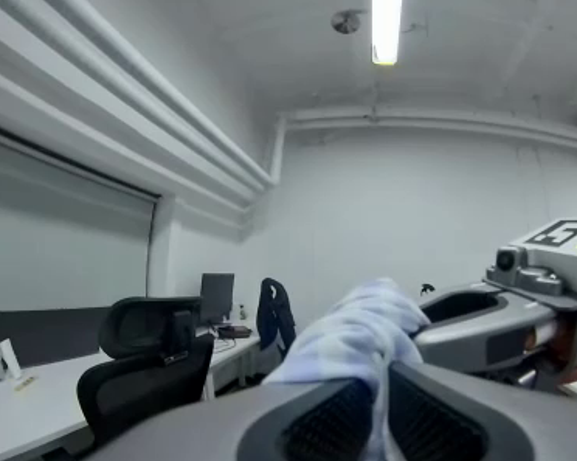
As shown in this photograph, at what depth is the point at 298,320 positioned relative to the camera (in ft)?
7.780

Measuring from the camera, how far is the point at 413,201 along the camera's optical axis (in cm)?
216.7

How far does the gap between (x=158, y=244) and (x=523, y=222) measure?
135.40 inches

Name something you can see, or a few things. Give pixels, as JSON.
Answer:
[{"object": "garment", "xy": [373, 370]}]

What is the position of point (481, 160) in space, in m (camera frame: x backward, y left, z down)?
(-1.967, -2.047, -0.860)

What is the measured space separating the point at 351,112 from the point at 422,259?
165.6cm

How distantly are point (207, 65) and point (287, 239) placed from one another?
1.779m

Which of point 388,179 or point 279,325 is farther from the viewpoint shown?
point 388,179

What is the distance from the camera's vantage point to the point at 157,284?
68.65 inches

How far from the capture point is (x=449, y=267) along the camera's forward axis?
1.912 m

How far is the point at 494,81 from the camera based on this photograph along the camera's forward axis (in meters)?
1.604

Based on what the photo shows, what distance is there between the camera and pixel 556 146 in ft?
5.308

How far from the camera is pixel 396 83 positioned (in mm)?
2101

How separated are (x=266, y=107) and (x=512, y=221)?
311.4 cm

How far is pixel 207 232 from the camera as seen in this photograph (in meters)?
2.191

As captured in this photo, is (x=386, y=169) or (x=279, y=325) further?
(x=386, y=169)

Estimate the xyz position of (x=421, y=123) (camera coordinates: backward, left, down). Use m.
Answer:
(-1.999, -1.242, -1.125)
